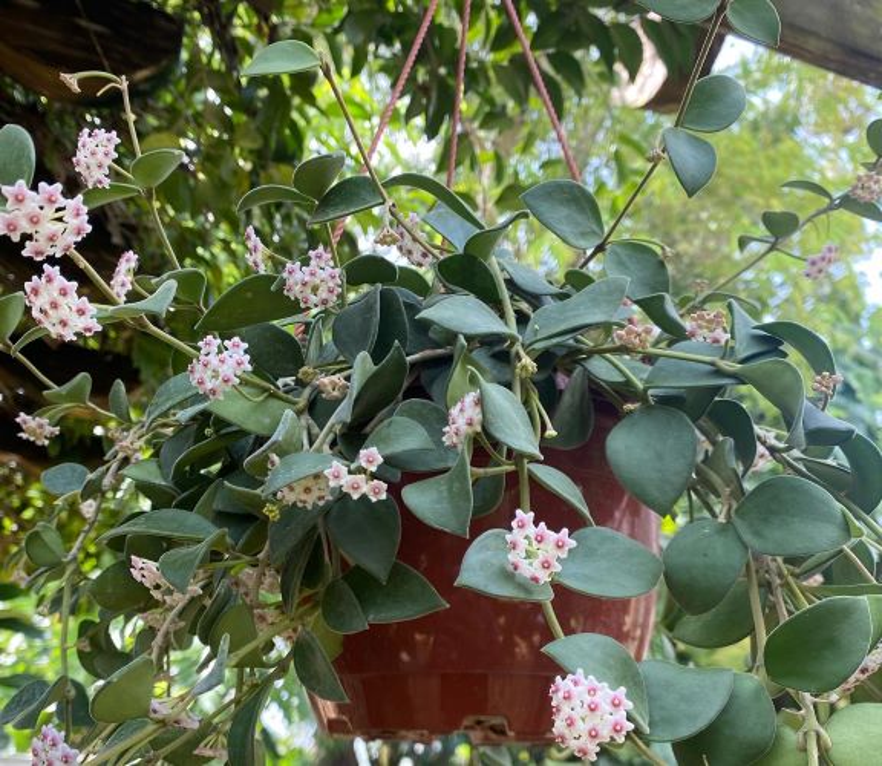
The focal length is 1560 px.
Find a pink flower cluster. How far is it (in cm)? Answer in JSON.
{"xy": [588, 714], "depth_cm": 60.8}
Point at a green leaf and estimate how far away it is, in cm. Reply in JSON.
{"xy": [164, 526], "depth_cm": 73.2}
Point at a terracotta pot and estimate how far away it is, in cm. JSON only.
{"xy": [484, 630], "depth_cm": 80.5}
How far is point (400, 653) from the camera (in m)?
0.82
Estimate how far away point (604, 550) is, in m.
0.66
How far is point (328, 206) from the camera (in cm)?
80.6
